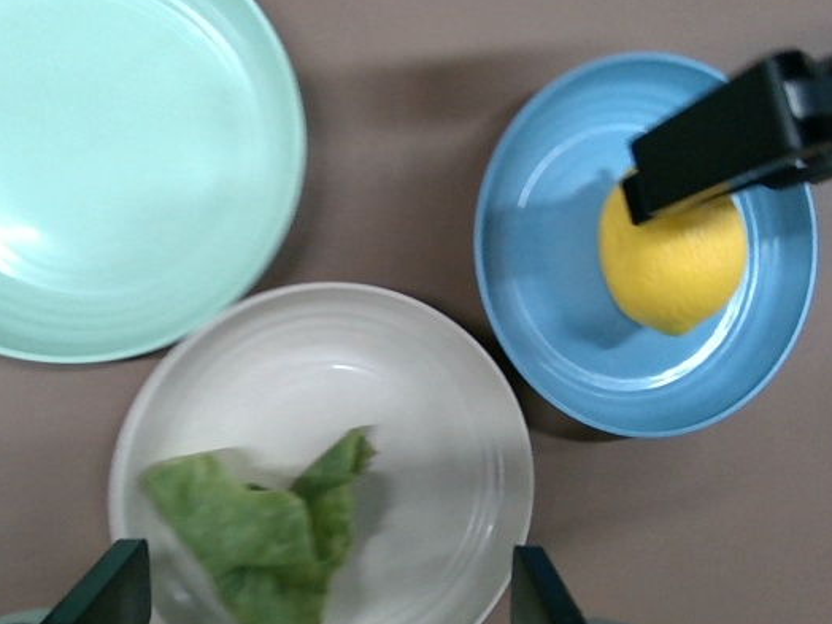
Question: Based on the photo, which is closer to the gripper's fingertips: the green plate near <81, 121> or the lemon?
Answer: The lemon.

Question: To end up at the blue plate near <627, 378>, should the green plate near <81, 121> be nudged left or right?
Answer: Right.

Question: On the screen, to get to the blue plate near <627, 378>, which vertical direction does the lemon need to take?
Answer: Down.

